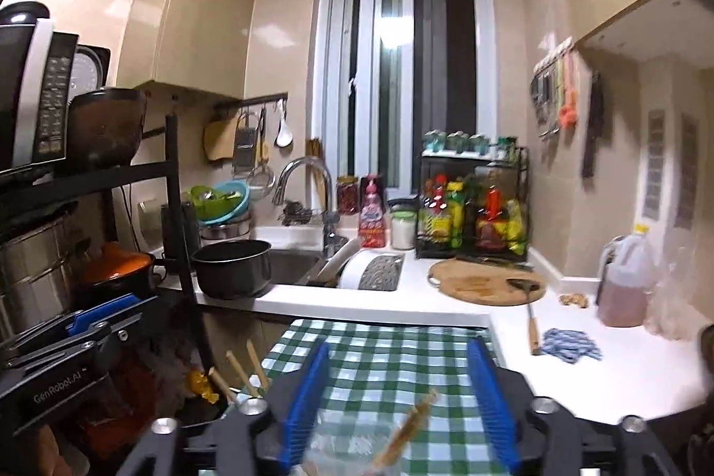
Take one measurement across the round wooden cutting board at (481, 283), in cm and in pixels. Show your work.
Physical size ≈ 33.6 cm
Edges: (428, 275), (544, 293)
Size in pixels = sqrt((544 - 428)^2 + (293 - 275)^2) = 117 px
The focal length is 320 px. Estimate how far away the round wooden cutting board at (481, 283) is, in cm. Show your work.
Depth = focal length * physical size / size in pixels = 320 * 33.6 / 117 = 91.9 cm
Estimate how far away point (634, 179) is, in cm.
67.9
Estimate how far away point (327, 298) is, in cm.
80.8
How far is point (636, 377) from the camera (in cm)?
45.3
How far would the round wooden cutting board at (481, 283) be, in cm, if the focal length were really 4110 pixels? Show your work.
Depth = focal length * physical size / size in pixels = 4110 * 33.6 / 117 = 1180.3 cm
